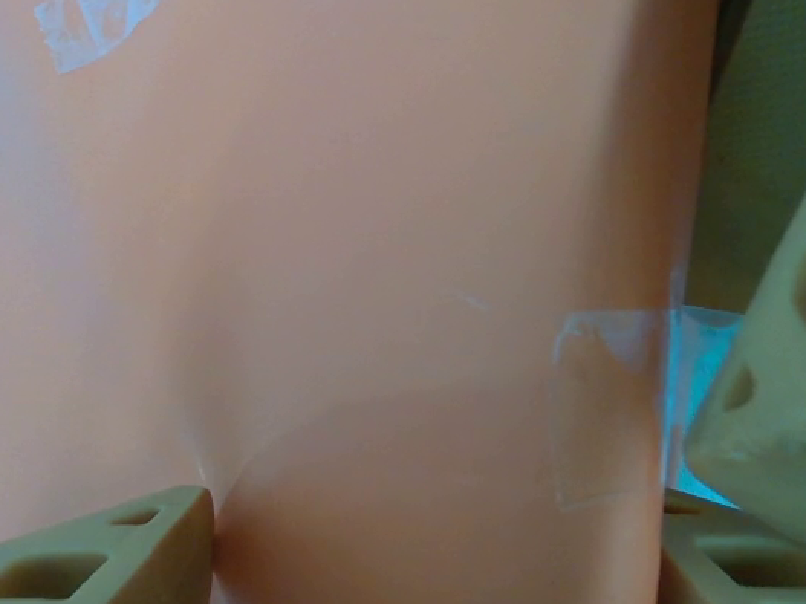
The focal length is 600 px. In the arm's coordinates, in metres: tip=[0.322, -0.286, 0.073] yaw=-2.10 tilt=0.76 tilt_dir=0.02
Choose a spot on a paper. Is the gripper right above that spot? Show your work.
Paper: at (370, 233)
Spot straight below the gripper: (399, 507)
Error right in the image ≈ 0.003 m
Error up in the image ≈ 0.040 m
Image right, in the arm's axes = (cos(yaw), sin(yaw)) = (cos(-2.10), sin(-2.10)) = (-0.505, -0.863)
Image up, in the arm's axes = (-sin(yaw), cos(yaw)) = (0.863, -0.505)
Move = error right × image right + error up × image up = 0.003 × (-0.505, -0.863) + 0.040 × (0.863, -0.505) = (0.033, -0.023) m
New position = tip + move = (0.322, -0.286) + (0.033, -0.023) = (0.355, -0.309) m
Distance to move = √(0.033² + (-0.023)²) = 0.040 m
Lined up (within 0.02 m)? 0.040 ≥ 0.02, so no
